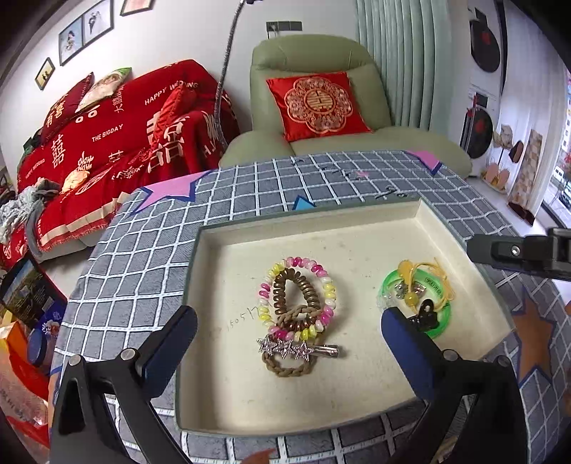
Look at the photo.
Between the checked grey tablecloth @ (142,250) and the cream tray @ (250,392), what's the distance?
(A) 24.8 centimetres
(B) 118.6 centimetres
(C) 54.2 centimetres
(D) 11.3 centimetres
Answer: (A)
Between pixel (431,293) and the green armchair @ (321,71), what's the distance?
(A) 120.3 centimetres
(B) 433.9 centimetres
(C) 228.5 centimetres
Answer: (A)
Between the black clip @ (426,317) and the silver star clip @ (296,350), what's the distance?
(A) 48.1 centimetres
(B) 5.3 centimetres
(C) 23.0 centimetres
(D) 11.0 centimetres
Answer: (D)
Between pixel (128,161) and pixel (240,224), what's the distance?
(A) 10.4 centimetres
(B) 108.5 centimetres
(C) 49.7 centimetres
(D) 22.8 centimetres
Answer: (B)
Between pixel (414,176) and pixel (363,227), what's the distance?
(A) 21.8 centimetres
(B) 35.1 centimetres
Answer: (A)
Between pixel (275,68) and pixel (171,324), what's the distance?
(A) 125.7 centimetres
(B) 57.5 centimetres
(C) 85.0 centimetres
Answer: (A)
